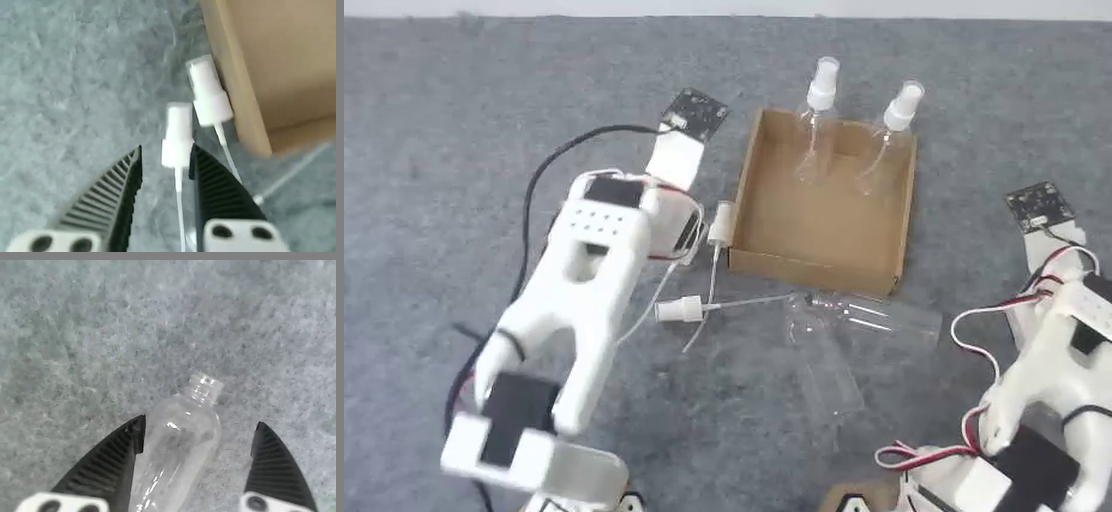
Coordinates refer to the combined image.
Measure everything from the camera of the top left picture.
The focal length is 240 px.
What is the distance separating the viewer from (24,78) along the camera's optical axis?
0.192 m

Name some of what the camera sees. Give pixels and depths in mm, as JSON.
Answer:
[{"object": "cardboard box", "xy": [278, 68], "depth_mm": 170}, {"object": "grey carpet", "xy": [79, 78], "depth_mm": 187}]

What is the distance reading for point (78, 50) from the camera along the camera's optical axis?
0.614 feet

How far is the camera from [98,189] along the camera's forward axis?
9.7cm

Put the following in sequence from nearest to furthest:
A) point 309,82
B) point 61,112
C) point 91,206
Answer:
point 91,206 → point 309,82 → point 61,112

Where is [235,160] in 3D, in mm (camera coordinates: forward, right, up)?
(174, 50, -24)

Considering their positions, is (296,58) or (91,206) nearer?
(91,206)

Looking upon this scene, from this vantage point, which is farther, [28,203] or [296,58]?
[28,203]

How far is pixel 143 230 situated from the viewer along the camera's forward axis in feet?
0.592

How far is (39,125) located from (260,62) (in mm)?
176

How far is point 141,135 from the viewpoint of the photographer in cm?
18.1

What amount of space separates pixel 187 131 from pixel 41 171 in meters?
0.122

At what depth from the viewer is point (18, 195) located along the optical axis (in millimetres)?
192

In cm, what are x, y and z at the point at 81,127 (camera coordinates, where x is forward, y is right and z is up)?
(18.6, -6.8, 0.0)

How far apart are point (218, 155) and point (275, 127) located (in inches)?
1.77

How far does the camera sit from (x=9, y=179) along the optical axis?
19.3 cm

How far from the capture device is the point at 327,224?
16.8 cm

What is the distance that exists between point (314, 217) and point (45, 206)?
0.204m
